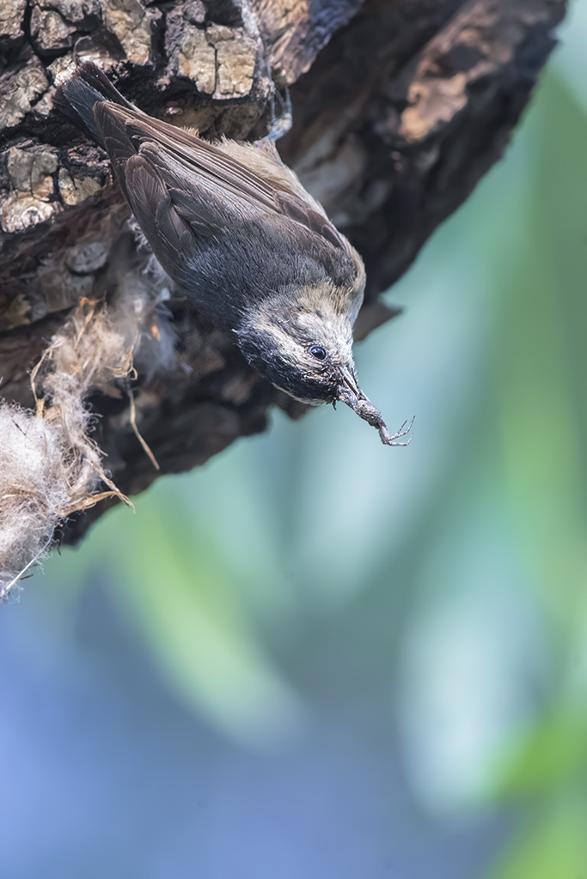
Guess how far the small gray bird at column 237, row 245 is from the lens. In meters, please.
0.202 m
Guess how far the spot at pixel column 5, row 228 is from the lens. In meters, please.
0.211 m
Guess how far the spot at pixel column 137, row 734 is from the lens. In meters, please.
0.288 m
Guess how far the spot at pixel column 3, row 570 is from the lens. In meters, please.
0.216 m
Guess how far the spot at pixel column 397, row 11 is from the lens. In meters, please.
0.256 m
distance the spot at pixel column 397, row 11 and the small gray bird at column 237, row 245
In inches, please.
4.1 in
